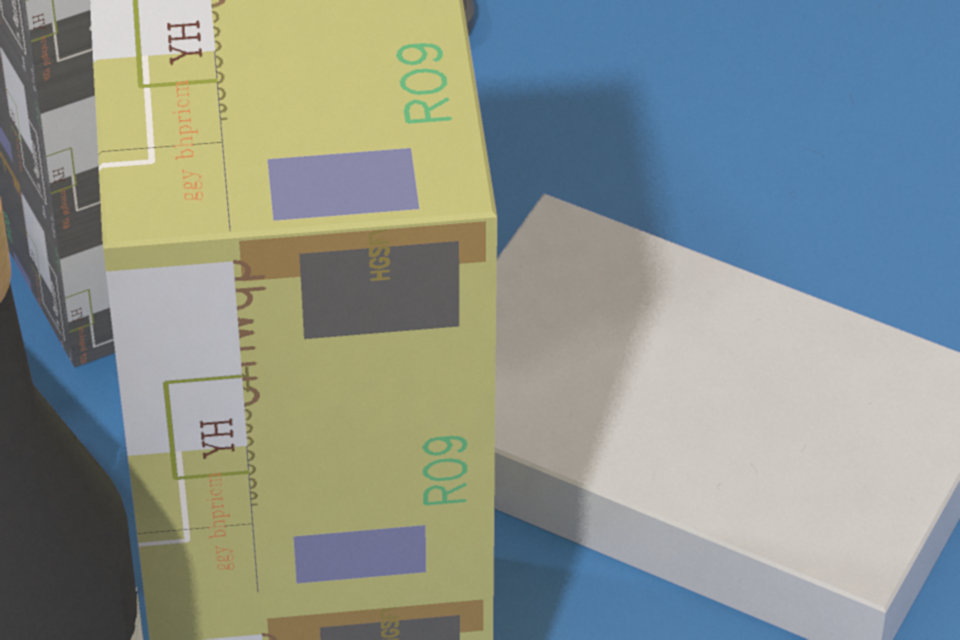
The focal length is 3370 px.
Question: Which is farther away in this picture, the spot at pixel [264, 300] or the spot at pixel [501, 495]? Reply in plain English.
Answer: Between the spot at pixel [264, 300] and the spot at pixel [501, 495], the one lying at greater depth is the spot at pixel [501, 495].

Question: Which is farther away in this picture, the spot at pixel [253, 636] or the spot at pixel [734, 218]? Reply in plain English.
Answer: Between the spot at pixel [253, 636] and the spot at pixel [734, 218], the one lying at greater depth is the spot at pixel [734, 218].

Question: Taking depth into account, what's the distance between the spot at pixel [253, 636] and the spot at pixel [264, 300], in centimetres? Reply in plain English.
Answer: Measured in 3D, the distance from the spot at pixel [253, 636] to the spot at pixel [264, 300] is 10.7 cm.

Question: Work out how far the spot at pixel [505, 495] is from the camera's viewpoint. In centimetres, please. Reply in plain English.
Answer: The spot at pixel [505, 495] has a depth from the camera of 82.4 cm.

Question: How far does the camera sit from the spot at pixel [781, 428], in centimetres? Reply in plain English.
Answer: The camera sees the spot at pixel [781, 428] at a depth of 81.8 cm.

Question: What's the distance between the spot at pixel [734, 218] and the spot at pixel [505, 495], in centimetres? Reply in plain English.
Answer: The estimated distance from the spot at pixel [505, 495] to the spot at pixel [734, 218] is 11.8 cm.

